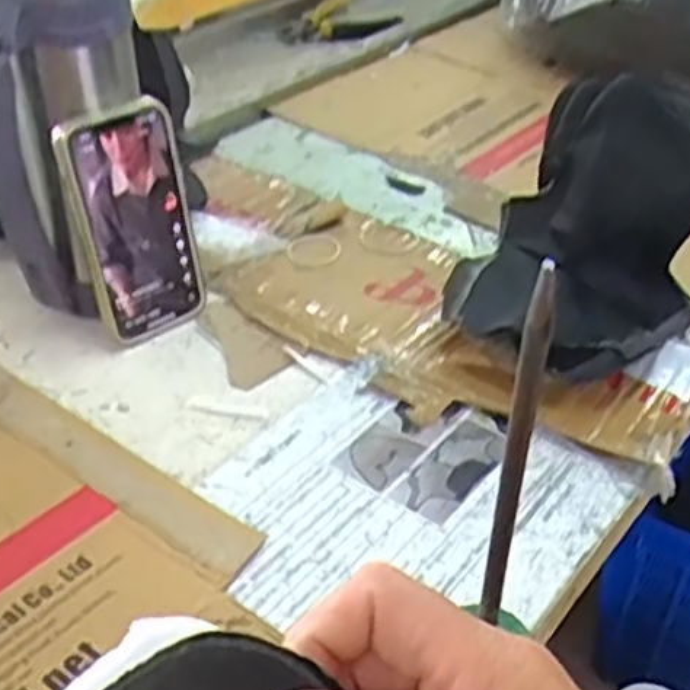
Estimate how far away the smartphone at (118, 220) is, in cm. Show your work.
Edge pixels: (102, 112), (165, 331)
Physical size parallel to the image plane ≈ 15.1 cm
Apparent size = √((165 − 102)² + (331 − 112)²) = 228 px
Focal length ≈ 950 px
Distance from the camera = focal length × physical size / apparent size = 950 × 15.1 / 228 = 62.9 cm
